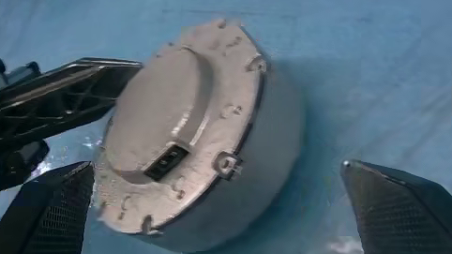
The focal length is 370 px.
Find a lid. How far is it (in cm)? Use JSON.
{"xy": [173, 132], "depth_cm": 13.3}
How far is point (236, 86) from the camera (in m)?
0.14
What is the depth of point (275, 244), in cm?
15.5
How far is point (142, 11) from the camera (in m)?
0.34
